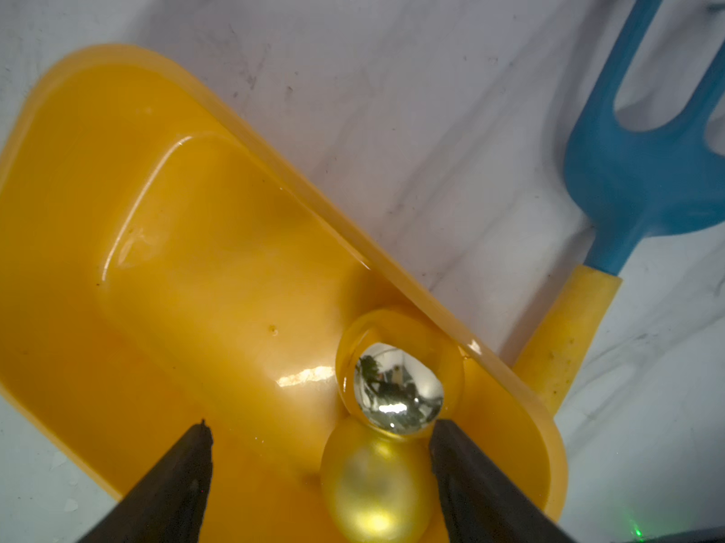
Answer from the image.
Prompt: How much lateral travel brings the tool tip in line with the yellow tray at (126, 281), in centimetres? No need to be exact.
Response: 12 centimetres left

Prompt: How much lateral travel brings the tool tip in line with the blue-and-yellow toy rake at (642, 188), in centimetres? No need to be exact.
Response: 13 centimetres right

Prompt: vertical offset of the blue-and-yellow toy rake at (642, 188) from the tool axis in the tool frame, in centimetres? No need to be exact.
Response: 6 centimetres up

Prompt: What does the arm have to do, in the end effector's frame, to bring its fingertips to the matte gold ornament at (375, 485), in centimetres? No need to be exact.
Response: 2 centimetres right; 5 centimetres down; 1 centimetre forward

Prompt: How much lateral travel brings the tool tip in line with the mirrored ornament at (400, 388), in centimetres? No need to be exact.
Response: 3 centimetres right

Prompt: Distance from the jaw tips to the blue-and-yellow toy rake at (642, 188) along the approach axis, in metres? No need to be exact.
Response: 0.06 metres

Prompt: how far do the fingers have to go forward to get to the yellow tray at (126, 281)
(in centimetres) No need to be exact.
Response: 10 centimetres

